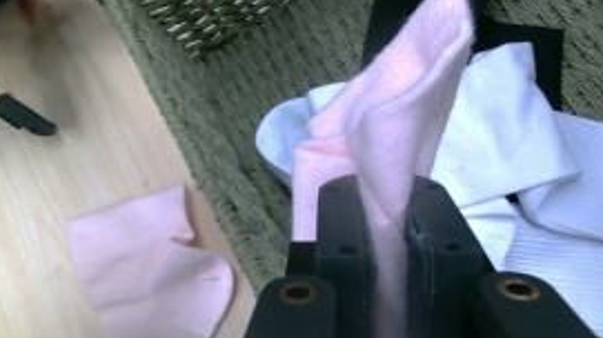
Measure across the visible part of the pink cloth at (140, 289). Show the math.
Actual span: about 8.8 cm
Endpoints: (94, 306), (226, 260)
Apparent span = sqrt((226 - 94)^2 + (306 - 260)^2) = 140 px
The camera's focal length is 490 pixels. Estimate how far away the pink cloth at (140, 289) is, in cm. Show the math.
Depth = focal length * actual span / apparent span = 490 * 8.8 / 140 = 30.8 cm
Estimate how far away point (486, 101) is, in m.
0.27
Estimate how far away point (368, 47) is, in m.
0.31
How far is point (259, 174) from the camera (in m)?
0.30
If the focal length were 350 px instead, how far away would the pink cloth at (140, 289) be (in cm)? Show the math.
Depth = focal length * actual span / apparent span = 350 * 8.8 / 140 = 22.0 cm
